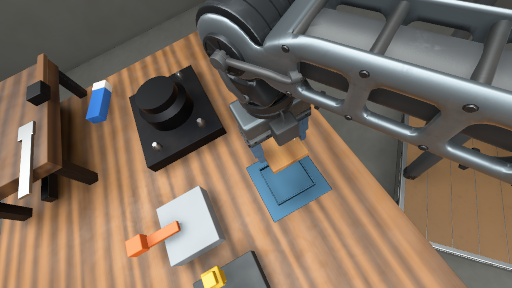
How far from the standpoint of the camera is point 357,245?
1.567 ft

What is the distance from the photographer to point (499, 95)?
0.320 ft

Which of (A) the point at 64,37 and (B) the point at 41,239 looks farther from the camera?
(A) the point at 64,37

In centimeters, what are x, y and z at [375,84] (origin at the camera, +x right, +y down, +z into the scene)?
(6.7, -3.3, 12.5)

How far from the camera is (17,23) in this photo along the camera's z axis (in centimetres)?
180.4

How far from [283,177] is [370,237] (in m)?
0.23

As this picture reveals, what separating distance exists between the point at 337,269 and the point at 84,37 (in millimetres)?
2695

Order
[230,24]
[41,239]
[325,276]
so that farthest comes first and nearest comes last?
[41,239]
[325,276]
[230,24]

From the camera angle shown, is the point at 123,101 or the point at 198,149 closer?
the point at 198,149

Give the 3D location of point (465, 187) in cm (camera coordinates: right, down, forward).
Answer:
(92.7, 19.2, 99.2)

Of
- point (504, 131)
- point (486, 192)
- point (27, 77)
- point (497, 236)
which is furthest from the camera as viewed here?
point (486, 192)

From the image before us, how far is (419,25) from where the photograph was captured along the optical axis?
5.320ft

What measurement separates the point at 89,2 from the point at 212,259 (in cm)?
241.0

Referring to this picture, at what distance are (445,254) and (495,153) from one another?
1.693 ft

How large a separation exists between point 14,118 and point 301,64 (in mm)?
873

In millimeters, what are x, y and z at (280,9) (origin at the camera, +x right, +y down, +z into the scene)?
(18, -98, 163)

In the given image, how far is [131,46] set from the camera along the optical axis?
7.266ft

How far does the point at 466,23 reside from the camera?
0.13 meters

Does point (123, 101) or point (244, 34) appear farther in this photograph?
point (123, 101)

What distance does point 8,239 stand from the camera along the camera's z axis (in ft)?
2.15

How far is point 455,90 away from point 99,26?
8.885ft

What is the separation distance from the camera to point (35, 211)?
2.236ft

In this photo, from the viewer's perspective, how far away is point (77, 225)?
2.073 feet
